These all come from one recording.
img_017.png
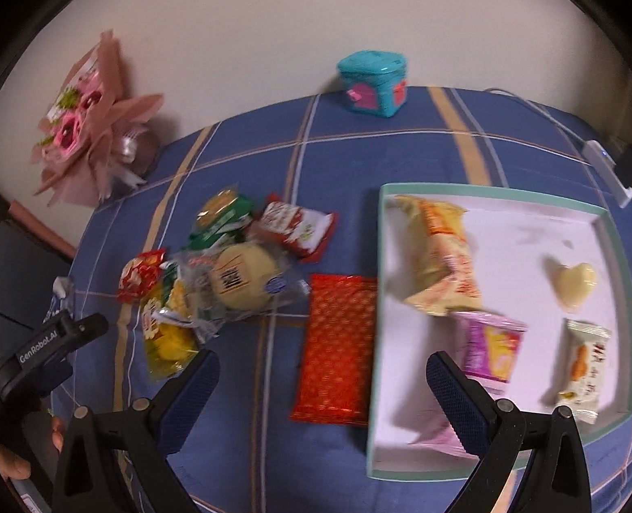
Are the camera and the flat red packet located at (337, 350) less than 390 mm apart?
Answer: Yep.
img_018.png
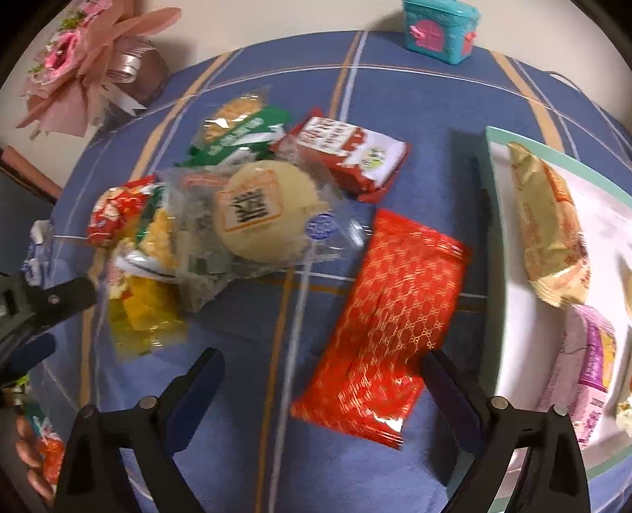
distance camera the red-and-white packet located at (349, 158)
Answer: 136 mm, roughly.
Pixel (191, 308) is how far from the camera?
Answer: Roughly 133 mm from the viewpoint.
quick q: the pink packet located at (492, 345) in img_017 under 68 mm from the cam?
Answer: Nope.
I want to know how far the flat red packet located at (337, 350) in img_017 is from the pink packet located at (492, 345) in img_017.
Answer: Estimated: 112 mm.
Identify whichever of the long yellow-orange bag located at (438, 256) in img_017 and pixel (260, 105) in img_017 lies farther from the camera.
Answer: Pixel (260, 105) in img_017, I'd say.
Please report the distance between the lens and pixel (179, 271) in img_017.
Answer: Estimated at 202 mm.
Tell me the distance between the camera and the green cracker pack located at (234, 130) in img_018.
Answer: Its depth is about 143 mm.
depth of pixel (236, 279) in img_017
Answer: 183 mm.
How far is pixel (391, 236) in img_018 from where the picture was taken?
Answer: 133 mm, roughly.
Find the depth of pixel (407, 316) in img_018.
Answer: That's 117 mm.
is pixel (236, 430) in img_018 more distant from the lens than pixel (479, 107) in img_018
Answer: Nope.
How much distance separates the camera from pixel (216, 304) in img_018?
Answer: Pixel (216, 304) in img_018 sits about 147 mm away.
